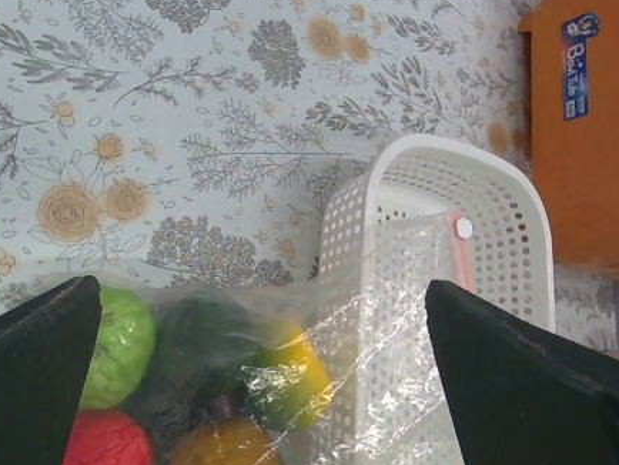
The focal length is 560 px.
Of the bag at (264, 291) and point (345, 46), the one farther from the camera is point (345, 46).
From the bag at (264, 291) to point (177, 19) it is 223 mm.
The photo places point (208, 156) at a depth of 431 mm.
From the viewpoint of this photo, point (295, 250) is 472 mm away.
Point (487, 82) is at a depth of 665 mm.
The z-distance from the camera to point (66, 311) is 123 mm.
